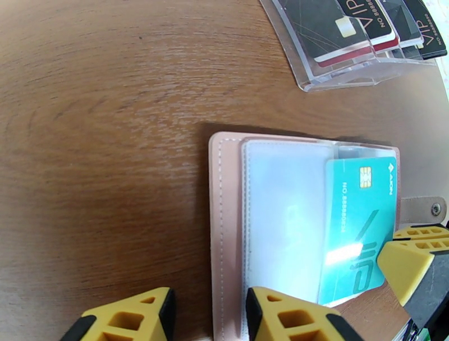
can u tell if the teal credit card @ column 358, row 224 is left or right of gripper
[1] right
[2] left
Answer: [1] right
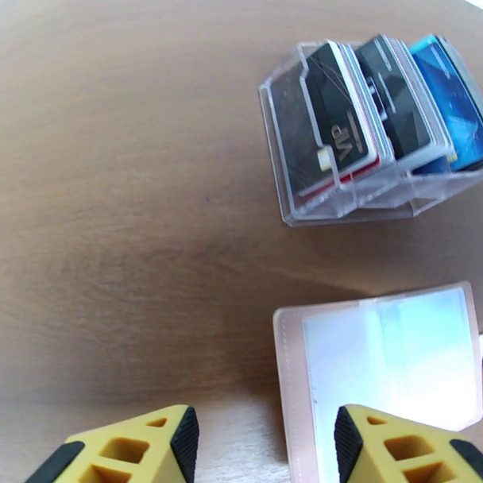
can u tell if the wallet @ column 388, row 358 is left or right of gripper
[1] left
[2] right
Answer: [2] right
